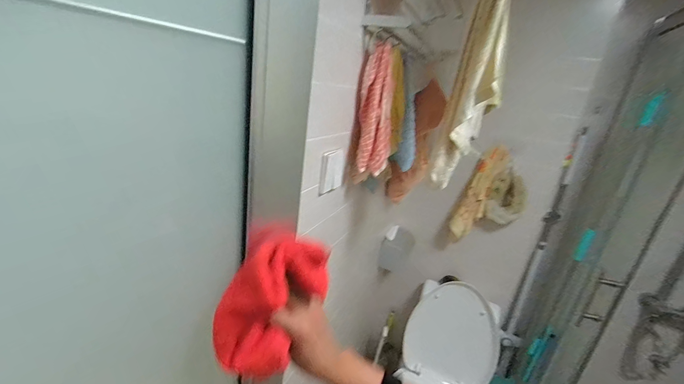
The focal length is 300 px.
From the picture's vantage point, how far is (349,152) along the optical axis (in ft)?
2.37

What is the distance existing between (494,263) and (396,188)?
66.8 cm

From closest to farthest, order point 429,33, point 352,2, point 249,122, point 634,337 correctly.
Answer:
point 249,122 → point 352,2 → point 429,33 → point 634,337

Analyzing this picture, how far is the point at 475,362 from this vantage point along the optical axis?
4.061 feet

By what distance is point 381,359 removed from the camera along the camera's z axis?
1.68m

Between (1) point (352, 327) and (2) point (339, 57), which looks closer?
(2) point (339, 57)

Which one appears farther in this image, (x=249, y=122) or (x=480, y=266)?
(x=480, y=266)

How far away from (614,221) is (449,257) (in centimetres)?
67.1

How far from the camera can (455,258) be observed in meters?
1.50

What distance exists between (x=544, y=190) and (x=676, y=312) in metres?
0.64

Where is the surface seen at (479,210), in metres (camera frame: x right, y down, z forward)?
(0.574, 0.076, 1.270)

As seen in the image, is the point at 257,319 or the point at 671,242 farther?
the point at 671,242

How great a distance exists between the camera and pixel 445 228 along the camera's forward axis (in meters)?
1.42

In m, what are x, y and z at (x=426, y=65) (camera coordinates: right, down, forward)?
(0.283, -0.426, 1.019)

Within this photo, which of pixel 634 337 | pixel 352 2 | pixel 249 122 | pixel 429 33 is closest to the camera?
pixel 249 122

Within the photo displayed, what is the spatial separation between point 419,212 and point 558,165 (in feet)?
1.93

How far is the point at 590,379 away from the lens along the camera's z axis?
1.48 metres

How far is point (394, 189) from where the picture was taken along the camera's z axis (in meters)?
1.16

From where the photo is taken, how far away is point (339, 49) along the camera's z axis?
638mm

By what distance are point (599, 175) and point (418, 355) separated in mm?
1040

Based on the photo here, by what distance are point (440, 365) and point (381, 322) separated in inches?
16.45

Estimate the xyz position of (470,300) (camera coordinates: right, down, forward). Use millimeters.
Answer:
(529, 445, 1243)

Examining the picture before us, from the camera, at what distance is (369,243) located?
1505 millimetres
